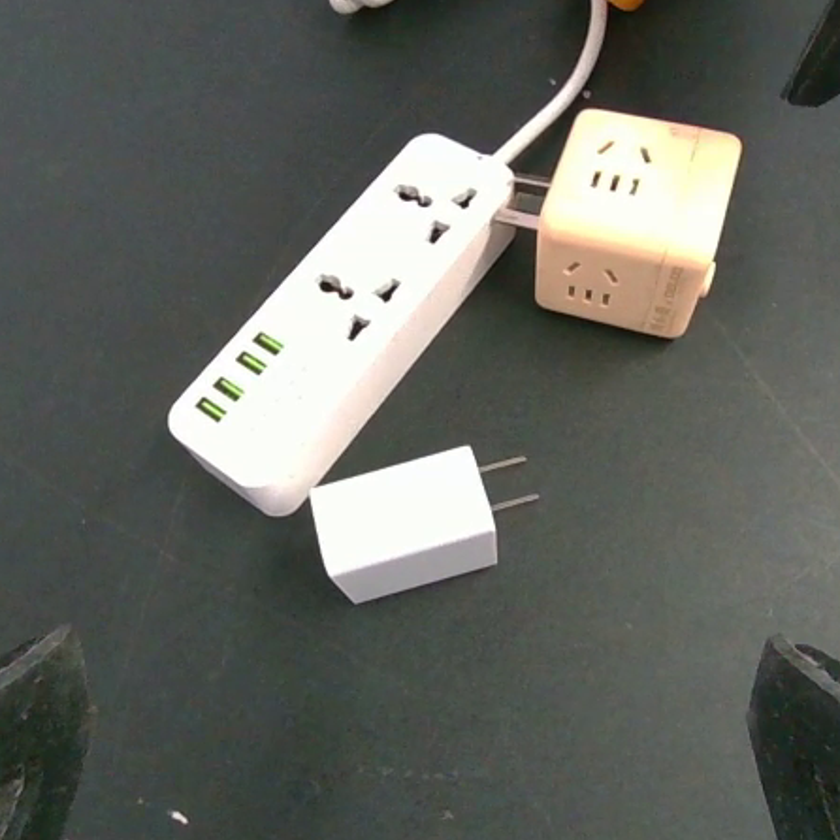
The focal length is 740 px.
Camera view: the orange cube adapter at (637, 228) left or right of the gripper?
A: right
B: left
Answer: A
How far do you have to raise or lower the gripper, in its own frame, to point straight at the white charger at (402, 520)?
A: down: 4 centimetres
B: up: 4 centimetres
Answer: A
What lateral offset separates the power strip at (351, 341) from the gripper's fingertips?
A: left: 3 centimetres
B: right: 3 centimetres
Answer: A
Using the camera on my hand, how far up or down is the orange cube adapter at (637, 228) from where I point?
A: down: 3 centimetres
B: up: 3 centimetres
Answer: B
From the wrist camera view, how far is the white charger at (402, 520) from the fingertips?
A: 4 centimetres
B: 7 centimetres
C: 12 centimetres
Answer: C
